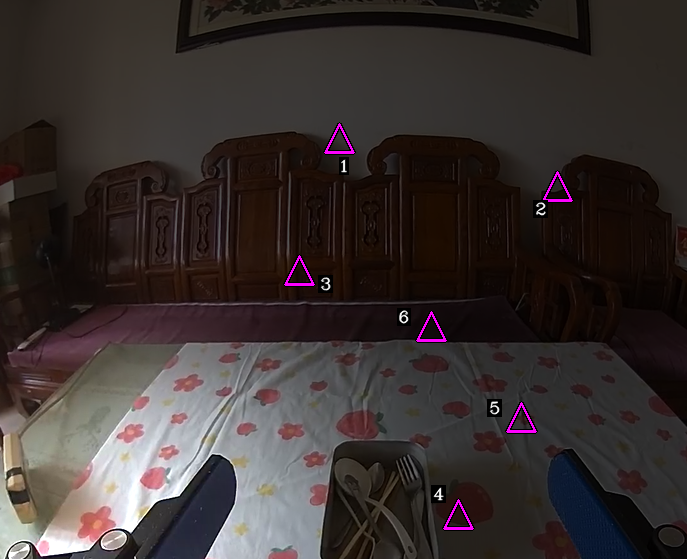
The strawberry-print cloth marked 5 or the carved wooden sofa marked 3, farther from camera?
carved wooden sofa

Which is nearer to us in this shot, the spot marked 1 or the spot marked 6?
spot marked 6

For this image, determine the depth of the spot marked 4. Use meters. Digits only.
0.41

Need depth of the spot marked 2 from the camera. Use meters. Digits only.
1.45

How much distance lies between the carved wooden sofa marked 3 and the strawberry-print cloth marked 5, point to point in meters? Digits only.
1.11

